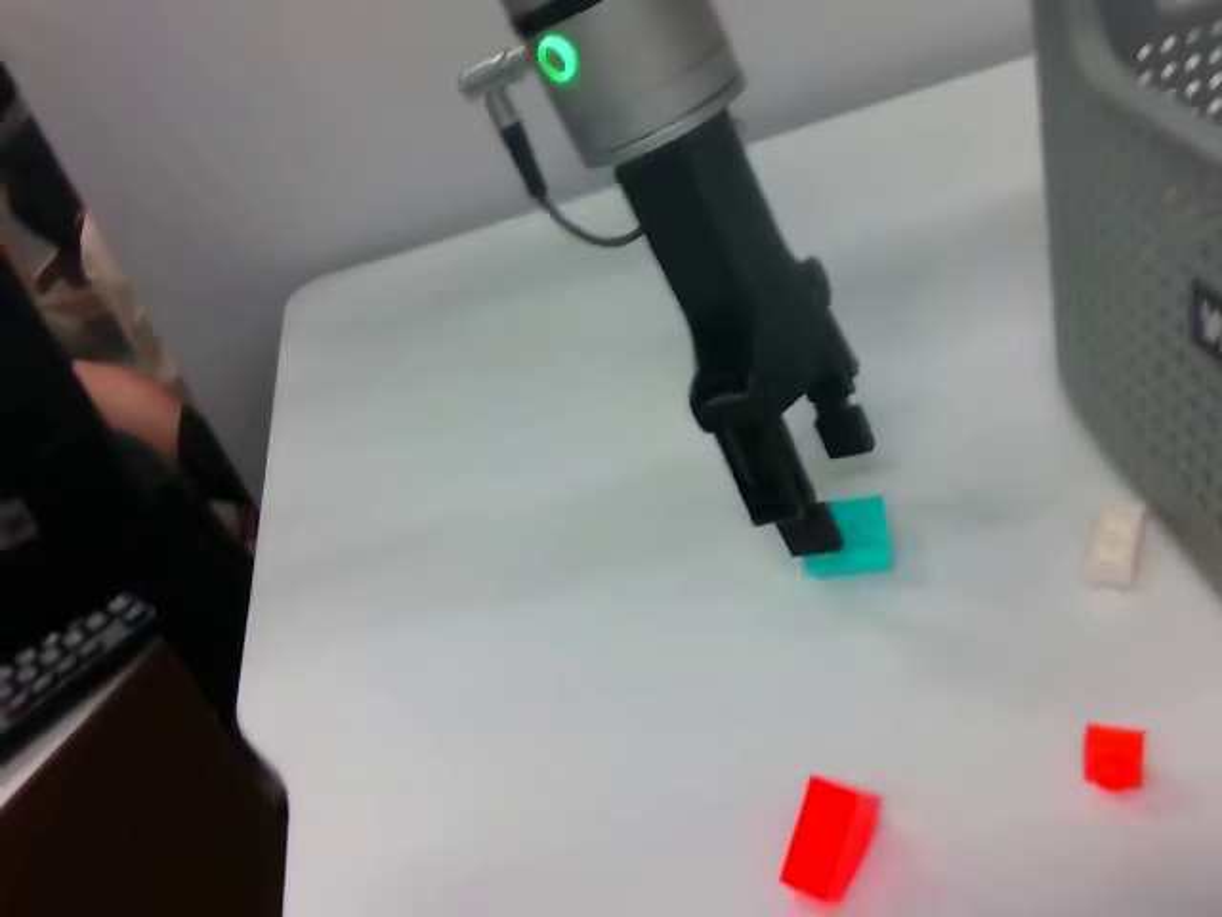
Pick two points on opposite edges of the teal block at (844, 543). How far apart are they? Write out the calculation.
Actual span ≈ 3.1 cm
Endpoints: (840, 498), (847, 576)
Span in pixels = √((847 − 840)² + (576 − 498)²) = 78 px
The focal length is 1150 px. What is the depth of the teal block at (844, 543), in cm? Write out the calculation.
Distance from the camera = focal length × actual span ÷ span in pixels = 1150 × 3.1 ÷ 78 = 45.7 cm
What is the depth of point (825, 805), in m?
0.331
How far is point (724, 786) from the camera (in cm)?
36.8
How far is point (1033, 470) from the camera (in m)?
0.444
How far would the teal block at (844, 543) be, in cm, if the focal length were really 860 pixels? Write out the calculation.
Distance from the camera = focal length × actual span ÷ span in pixels = 860 × 3.1 ÷ 78 = 34.2 cm
